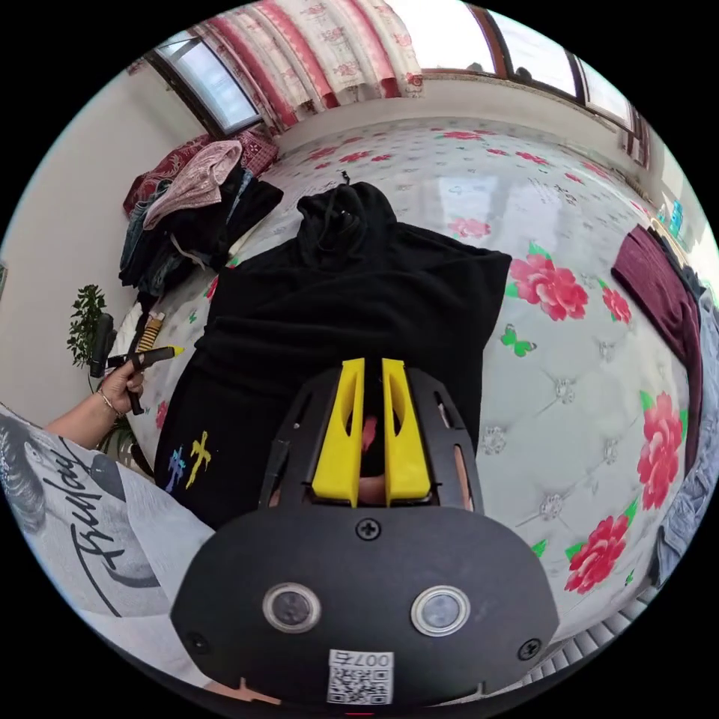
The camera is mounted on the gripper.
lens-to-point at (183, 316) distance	54.1 cm
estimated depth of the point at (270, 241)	50.9 cm
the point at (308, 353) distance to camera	26.5 cm
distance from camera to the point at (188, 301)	56.6 cm
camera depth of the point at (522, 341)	22.5 cm
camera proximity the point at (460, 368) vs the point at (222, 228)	the point at (460, 368)
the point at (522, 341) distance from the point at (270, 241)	64.0 cm
